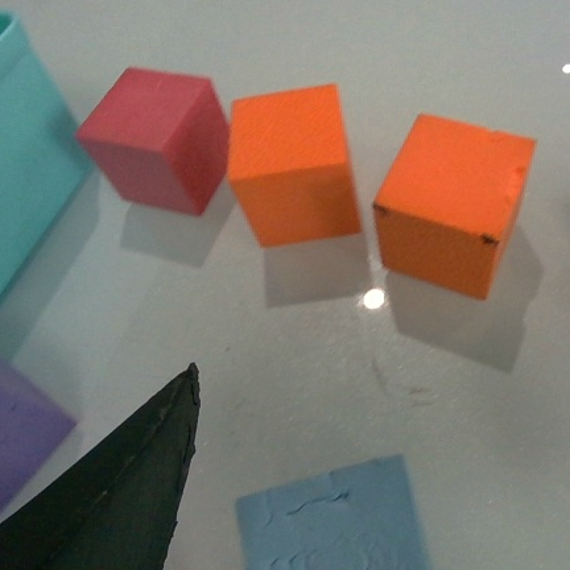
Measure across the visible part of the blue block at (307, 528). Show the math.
Actual size ~ 5.9 cm
Edges: (240, 539), (414, 511)
Apparent size = sqrt((414 - 240)**2 + (539 - 511)**2) = 176 px
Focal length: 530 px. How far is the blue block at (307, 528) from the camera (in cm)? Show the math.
Distance from the camera = focal length * actual size / apparent size = 530 * 5.9 / 176 = 17.8 cm
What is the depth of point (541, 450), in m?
0.24
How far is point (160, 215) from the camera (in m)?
0.34
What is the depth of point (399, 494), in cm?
17.6
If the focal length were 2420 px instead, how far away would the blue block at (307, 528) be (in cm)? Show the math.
Distance from the camera = focal length * actual size / apparent size = 2420 * 5.9 / 176 = 81.1 cm
